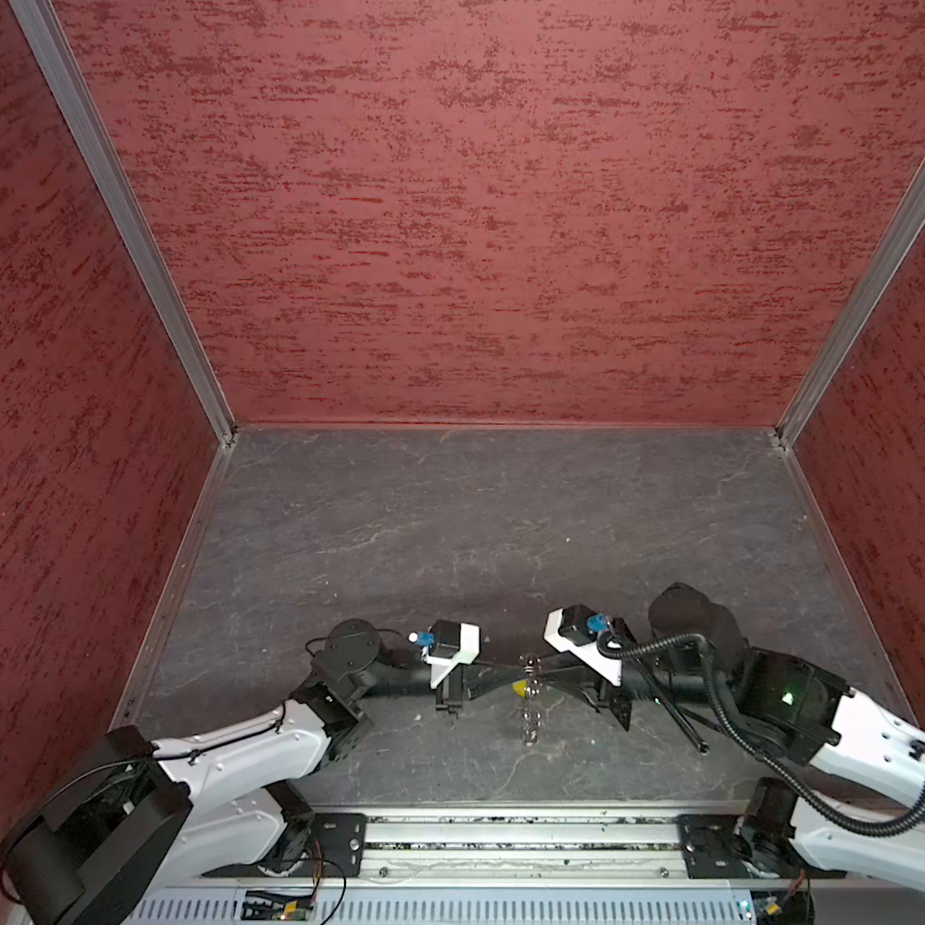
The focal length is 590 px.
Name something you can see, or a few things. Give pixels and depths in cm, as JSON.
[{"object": "aluminium front rail", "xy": [652, 842], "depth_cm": 76.6}]
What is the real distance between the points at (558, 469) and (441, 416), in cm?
28.0
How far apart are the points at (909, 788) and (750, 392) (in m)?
0.874
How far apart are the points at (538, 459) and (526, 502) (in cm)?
11.1
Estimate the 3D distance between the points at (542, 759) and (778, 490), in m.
0.706
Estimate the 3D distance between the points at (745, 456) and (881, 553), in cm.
30.2
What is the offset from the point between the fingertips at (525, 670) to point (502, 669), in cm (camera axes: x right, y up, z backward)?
-2.8, 0.7, 1.6
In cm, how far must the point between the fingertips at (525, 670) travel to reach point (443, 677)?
10.4
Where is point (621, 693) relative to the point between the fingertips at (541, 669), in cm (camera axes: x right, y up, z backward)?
7.4, 0.0, 7.7
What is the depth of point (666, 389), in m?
1.200
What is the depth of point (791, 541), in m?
1.072
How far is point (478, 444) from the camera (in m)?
1.217
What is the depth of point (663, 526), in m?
1.088
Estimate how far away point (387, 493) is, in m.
1.127
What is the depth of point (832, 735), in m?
0.484
